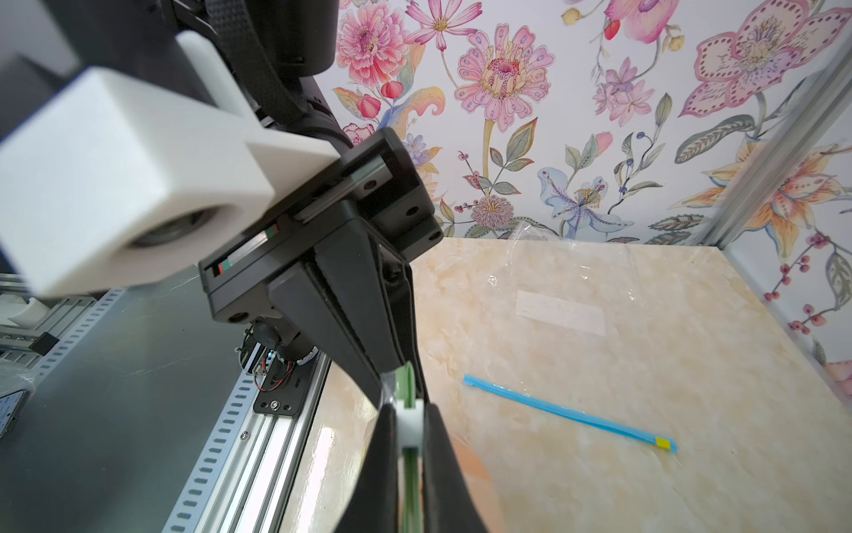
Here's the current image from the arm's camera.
Along the line the hand is pointing, how far ahead of the fingertips does the blue zipper strip lie in centimetres? Return JSON.
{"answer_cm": 21.1}

Should the TCP slide left or right to align with the blue zipper strip? Return JSON.
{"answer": "right"}

Which way, and how far, should the hand shift sideways to be centered on the white zipper slider in centimetres? Return JSON. Use signs: + is right.
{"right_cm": -0.3}

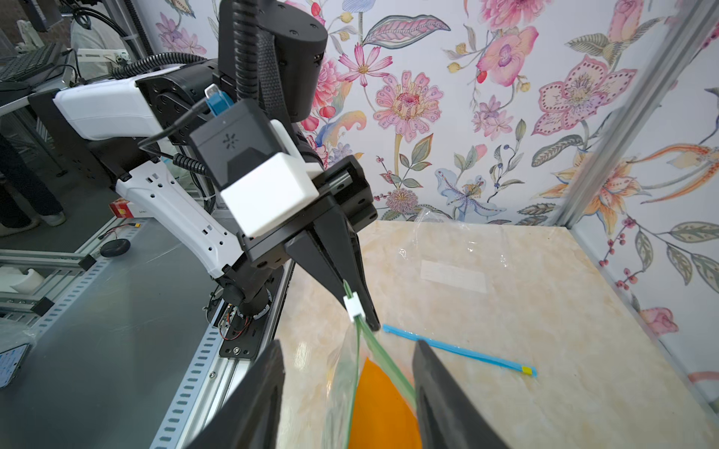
Along the line the hand is pointing, how far ahead of the fingertips does the blue strip @ (459, 351) lie in centimetres? Return JSON.
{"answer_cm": 24.1}

Should the TCP slide left or right to align with the blue strip @ (459, 351)? Return JSON.
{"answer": "right"}

